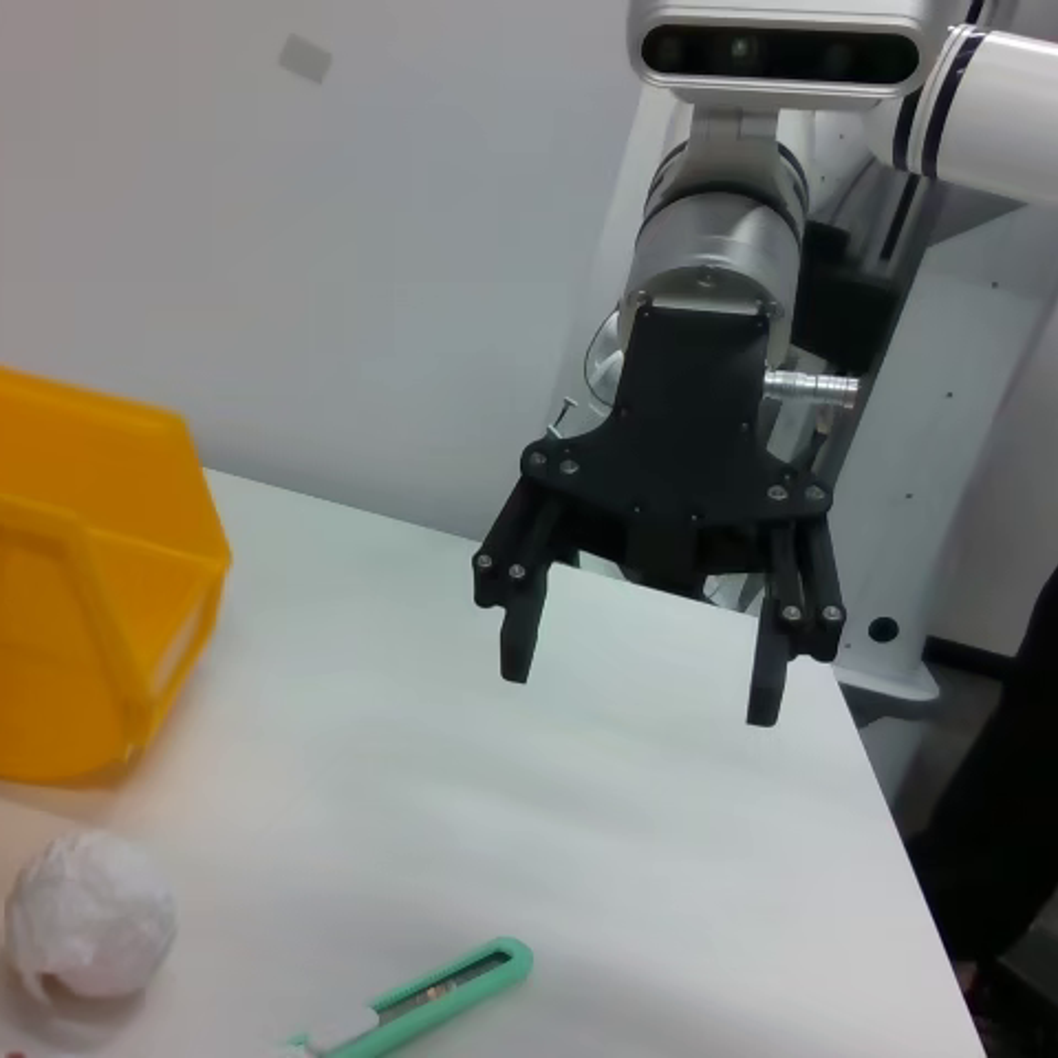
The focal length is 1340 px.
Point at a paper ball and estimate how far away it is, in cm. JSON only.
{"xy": [89, 913], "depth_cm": 40.3}
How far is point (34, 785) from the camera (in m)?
0.517
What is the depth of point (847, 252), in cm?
197.8
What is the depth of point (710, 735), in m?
0.688
